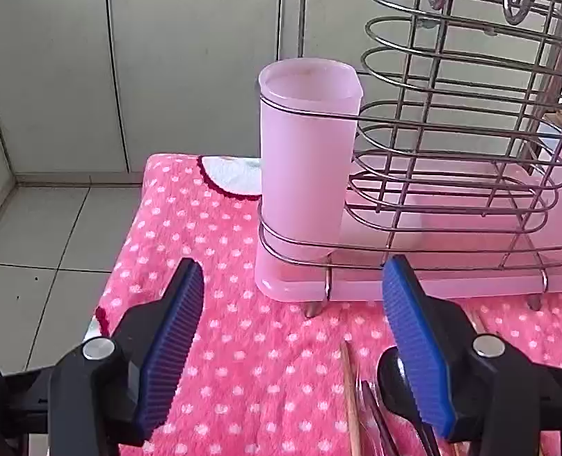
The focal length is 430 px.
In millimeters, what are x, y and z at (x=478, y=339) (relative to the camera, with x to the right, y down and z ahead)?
(40, 24, 79)

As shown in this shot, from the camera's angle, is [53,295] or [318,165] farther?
[53,295]

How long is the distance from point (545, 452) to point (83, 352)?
0.954 ft

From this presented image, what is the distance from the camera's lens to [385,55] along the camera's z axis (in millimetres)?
957

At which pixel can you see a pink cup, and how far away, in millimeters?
(307, 153), 239 millimeters

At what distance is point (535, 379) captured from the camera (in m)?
0.067

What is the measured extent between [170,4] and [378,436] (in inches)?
35.74

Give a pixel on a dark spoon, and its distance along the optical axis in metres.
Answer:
(393, 383), 0.262 metres

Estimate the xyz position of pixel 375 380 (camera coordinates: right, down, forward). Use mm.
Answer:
(63, 106, 276)

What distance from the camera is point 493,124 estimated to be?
1105mm

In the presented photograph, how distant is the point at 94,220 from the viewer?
3.524ft

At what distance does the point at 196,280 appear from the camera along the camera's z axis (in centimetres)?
11.2

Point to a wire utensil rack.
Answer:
(465, 133)

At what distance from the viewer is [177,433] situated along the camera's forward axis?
238 mm

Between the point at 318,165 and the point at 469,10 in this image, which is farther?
the point at 469,10

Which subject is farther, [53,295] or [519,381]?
[53,295]

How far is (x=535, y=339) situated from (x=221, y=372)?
0.785 ft

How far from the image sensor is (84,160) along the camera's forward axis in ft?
3.586

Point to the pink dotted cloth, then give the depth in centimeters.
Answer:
(243, 355), 28.7 centimeters

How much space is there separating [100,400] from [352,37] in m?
0.994

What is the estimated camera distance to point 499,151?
117.9cm
